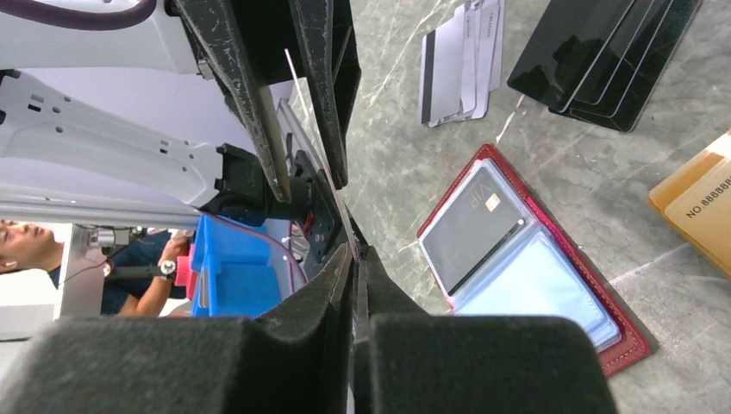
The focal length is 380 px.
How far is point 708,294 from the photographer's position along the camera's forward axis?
15.9 cm

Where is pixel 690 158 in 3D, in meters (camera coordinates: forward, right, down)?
(0.169, 0.146, -0.021)

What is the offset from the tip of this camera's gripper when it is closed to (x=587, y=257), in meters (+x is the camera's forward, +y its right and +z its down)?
(0.055, 0.124, 0.010)

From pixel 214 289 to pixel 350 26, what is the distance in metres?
0.504

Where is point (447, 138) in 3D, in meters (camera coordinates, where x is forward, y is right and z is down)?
(0.313, 0.063, -0.056)

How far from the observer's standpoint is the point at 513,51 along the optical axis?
264 millimetres

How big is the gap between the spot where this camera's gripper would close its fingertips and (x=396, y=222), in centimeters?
21.9

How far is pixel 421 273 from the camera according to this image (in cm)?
32.5

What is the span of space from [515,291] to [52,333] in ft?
0.764

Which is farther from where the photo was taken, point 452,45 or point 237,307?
point 237,307

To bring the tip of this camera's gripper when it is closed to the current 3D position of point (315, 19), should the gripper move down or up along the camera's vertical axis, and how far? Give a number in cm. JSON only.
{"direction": "up", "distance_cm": 8.5}

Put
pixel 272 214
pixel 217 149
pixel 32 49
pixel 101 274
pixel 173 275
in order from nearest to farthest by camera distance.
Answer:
pixel 32 49, pixel 217 149, pixel 272 214, pixel 101 274, pixel 173 275

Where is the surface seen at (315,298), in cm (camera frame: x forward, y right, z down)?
(9.0, -1.4, 2.2)

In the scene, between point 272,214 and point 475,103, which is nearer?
point 475,103

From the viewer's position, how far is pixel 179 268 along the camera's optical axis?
132.4 centimetres

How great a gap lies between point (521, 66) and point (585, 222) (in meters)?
0.113

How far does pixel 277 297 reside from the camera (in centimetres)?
61.8

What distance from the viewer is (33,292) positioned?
8.303ft

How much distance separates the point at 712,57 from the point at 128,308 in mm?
1437

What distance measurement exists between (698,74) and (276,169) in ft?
0.637

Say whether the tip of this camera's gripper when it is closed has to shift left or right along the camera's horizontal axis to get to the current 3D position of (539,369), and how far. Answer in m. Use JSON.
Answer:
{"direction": "right", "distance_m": 0.019}

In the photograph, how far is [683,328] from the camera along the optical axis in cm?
16.5

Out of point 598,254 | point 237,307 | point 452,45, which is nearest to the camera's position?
point 598,254

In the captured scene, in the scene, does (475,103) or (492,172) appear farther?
(475,103)

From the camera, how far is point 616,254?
0.192m

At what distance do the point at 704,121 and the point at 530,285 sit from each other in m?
0.116

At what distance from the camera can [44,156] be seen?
0.333 m
